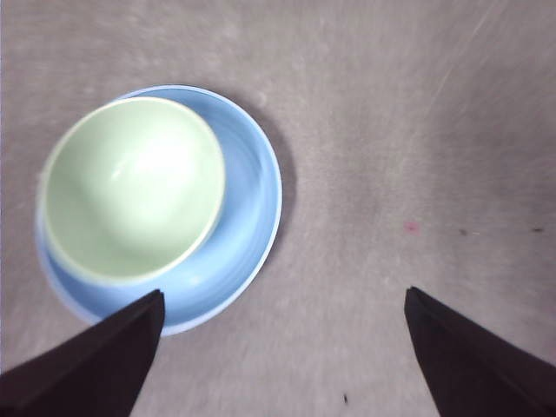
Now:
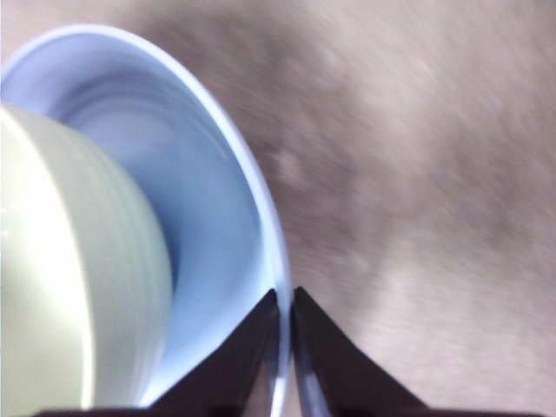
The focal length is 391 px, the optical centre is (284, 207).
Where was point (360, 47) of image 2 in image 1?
[273, 90]
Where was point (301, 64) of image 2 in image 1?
[245, 96]
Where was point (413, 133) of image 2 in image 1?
[298, 124]
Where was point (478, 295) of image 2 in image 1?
[330, 187]
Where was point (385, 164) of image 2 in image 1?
[287, 137]
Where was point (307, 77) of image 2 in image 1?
[248, 102]
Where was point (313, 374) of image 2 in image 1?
on the gripper
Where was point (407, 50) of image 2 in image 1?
[293, 92]
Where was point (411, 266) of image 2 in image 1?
[302, 179]
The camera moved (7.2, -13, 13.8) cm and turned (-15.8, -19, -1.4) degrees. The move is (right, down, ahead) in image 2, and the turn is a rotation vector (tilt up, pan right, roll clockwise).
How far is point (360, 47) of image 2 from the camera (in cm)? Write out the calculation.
In image 1: (273, 90)
Lens distortion: small
Without the rotation = (273, 90) rotated by (15.8, 19, 1.4) degrees = (420, -52)
Shift in y = -52 - 47 = -99 px
Pixels from centre = -52 - 207 = -259 px
Depth = (focal length * move down - pixels from centre * move ahead) / shift = (391 * (-13) - (-259) * 13.8) / (-99) = (-5083 - (-3574.2)) / (-99) = -1508.8 / (-99) = 15.2 cm
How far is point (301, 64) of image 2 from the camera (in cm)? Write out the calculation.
In image 1: (245, 96)
Lens distortion: small
Without the rotation = (245, 96) rotated by (15.8, 19, 1.4) degrees = (386, -39)
Shift in y = -39 - 64 = -103 px
Pixels from centre = -39 - 207 = -246 px
Depth = (focal length * move down - pixels from centre * move ahead) / shift = (391 * (-13) - (-246) * 13.8) / (-103) = (-5083 - (-3394.8)) / (-103) = -1688.2 / (-103) = 16.4 cm
